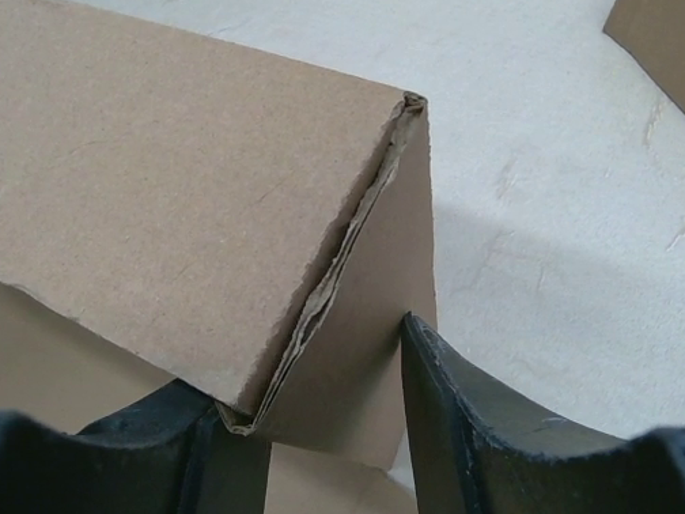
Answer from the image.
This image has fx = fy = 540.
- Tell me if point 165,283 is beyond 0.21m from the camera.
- No
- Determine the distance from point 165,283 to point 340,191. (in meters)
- I'd say 0.035m.
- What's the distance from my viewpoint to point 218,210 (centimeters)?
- Somewhere near 9.9cm.
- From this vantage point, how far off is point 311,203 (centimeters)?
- Somewhere near 9.5cm.
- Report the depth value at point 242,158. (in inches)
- About 4.0in.
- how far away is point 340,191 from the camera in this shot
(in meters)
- Looks like 0.095m.
